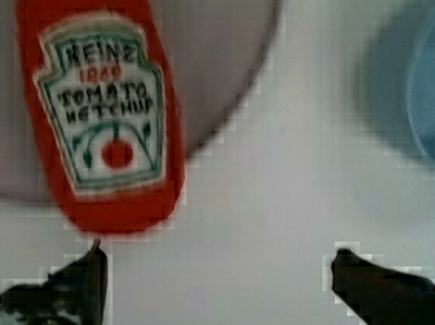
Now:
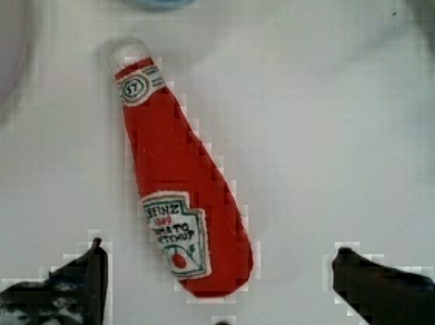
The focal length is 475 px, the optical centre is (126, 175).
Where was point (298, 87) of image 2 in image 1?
out of view
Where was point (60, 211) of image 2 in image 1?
out of view
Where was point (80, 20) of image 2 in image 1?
out of view
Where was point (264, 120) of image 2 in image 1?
out of view
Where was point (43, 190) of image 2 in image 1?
out of view
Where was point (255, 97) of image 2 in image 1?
out of view
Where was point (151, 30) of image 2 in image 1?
out of view
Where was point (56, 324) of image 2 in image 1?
on the gripper
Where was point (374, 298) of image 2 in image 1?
on the gripper
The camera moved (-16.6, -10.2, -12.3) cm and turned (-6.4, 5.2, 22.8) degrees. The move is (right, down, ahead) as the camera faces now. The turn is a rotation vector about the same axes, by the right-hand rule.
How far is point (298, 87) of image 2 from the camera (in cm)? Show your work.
In image 1: out of view, so can't triangulate
Depth by eye ≈ 35.6 cm
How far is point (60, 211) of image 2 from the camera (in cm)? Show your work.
In image 1: out of view, so can't triangulate
Depth by eye ≈ 36.3 cm
